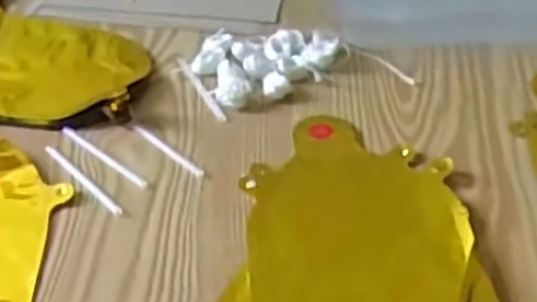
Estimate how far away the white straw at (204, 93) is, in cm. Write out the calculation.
Endpoints: (178, 57), (224, 121)
Physical span ≈ 5.6 cm
Apparent span = √((224 − 178)² + (121 − 57)²) = 79 px
Focal length ≈ 780 px
Depth = focal length × physical span ÷ apparent span = 780 × 5.6 ÷ 79 = 55.3 cm
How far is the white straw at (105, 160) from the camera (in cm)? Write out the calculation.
Endpoints: (62, 128), (146, 186)
Physical span ≈ 6.6 cm
Apparent span = √((146 − 62)² + (186 − 128)²) = 102 px
Depth = focal length × physical span ÷ apparent span = 780 × 6.6 ÷ 102 = 50.5 cm
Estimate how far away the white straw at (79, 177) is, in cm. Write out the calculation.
Endpoints: (45, 146), (122, 215)
Physical span ≈ 6.4 cm
Apparent span = √((122 − 45)² + (215 − 146)²) = 103 px
Depth = focal length × physical span ÷ apparent span = 780 × 6.4 ÷ 103 = 48.5 cm
